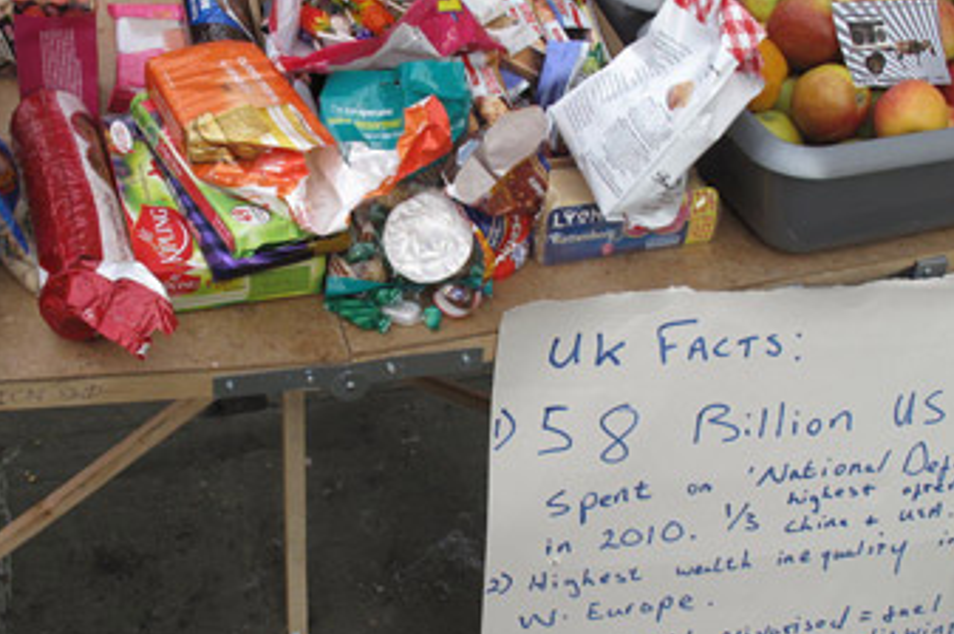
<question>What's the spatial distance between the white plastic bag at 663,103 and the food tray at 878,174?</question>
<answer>0.21 m</answer>
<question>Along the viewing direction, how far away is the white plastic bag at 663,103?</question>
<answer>1.32 m</answer>
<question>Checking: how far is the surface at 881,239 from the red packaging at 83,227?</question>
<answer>0.75 m</answer>
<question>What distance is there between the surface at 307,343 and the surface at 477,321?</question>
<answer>0.16 m</answer>
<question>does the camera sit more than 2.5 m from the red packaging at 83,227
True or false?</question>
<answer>False</answer>
